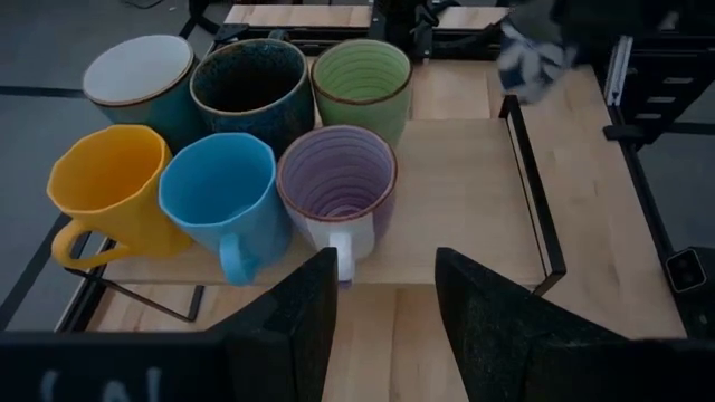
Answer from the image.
Is the point at (30, 70) nearer the camera than the point at (253, 174), or is it the reverse?
the point at (253, 174)
What is the distance between the camera and the point at (121, 26)?
238.1 centimeters
Check whether the distance from the camera to the point at (469, 233) exceeds 60 centimeters. Write 1 for yes and 0 for no.
0
Say the depth of the point at (626, 242).
47.5 centimeters
I'd like the distance from the camera to the point at (58, 164).
27.6 centimeters
Is the point at (29, 206) nearer than 300 centimeters to the camera or not? Write 1 for yes and 0 for no.
1
Please determine how far apart the point at (121, 26) and the point at (29, 206) are.
142.4 centimeters
